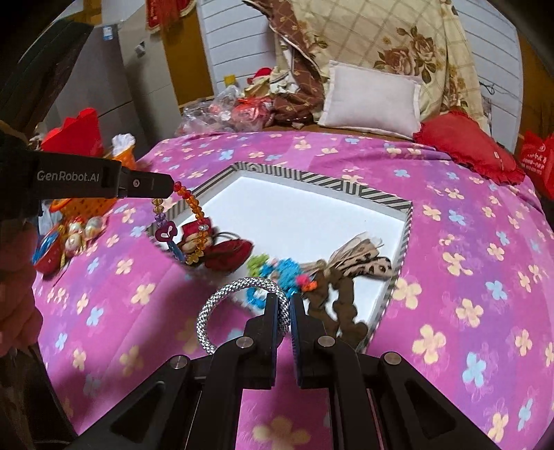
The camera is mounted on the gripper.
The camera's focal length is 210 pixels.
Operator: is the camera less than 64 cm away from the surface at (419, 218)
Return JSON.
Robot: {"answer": true}
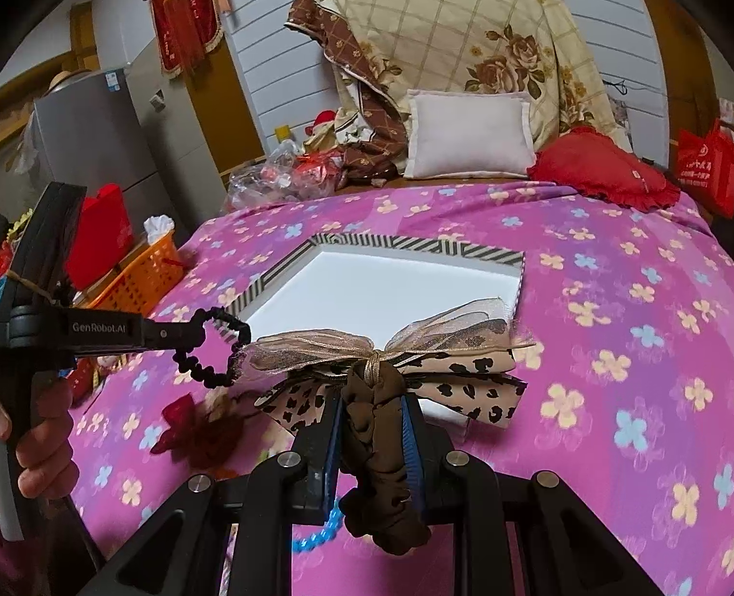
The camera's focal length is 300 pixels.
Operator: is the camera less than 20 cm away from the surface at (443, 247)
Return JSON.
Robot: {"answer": false}
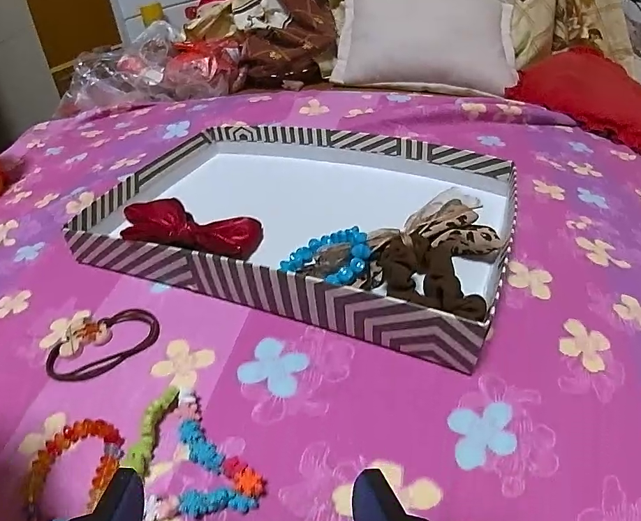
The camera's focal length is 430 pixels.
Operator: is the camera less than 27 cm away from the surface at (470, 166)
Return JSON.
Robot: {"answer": false}
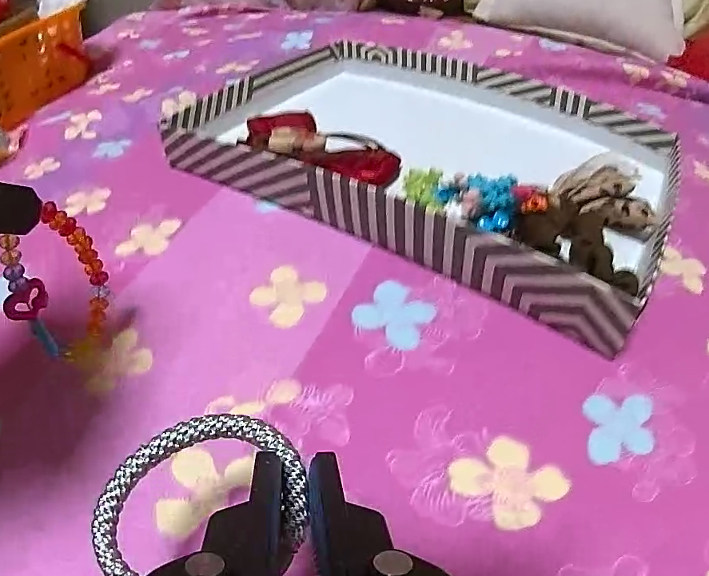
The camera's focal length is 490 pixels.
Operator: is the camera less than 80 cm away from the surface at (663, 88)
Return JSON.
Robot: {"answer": true}
